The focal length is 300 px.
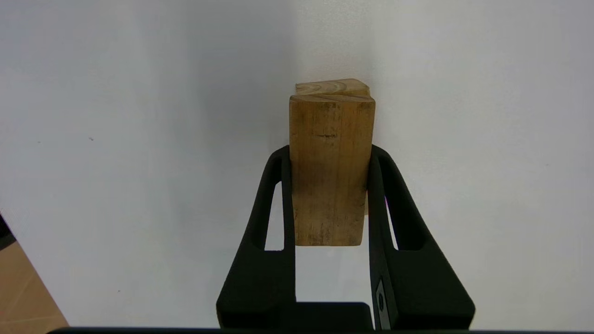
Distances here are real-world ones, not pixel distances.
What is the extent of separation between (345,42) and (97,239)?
8.23 inches

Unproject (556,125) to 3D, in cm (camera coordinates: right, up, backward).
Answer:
(16.3, 2.7, -18.7)

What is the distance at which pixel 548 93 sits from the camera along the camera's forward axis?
178mm

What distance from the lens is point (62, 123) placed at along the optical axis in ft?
0.576

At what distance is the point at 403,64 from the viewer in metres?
0.168

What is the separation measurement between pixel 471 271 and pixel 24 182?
323 mm

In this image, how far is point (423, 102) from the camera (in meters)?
0.177

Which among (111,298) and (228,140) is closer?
(228,140)

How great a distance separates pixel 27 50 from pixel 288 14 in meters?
0.138

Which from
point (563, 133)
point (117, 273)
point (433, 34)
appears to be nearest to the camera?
point (433, 34)

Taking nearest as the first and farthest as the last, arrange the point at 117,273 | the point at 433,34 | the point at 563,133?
the point at 433,34
the point at 563,133
the point at 117,273

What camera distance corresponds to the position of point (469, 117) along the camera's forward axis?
0.182m

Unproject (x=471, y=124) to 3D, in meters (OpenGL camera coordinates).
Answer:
(0.108, 0.028, -0.184)

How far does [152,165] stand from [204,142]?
39 mm

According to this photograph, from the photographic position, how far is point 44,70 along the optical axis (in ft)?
0.529

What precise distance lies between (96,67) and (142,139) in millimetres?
45

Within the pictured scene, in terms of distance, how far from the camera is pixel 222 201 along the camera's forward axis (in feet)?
0.665

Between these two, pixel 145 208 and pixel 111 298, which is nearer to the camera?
pixel 145 208

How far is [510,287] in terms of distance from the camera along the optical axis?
0.816 feet

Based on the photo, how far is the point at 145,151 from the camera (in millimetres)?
186

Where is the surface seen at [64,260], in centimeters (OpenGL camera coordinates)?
(-16.5, -6.4, -21.1)

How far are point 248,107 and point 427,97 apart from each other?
0.105m

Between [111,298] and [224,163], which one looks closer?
[224,163]
